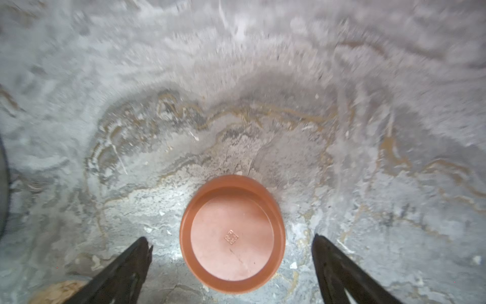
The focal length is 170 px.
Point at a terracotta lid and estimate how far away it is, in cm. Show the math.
Location: (231, 240)
Edges: (179, 234), (284, 234)
Apparent size = 284 - 179 = 105 px
Physical size ≈ 8.0 cm
Distance = focal length × physical size / apparent size = 170 × 8.0 / 105 = 13.0 cm
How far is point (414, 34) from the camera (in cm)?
13.1
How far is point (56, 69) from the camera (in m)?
0.152
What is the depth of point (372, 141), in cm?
13.7
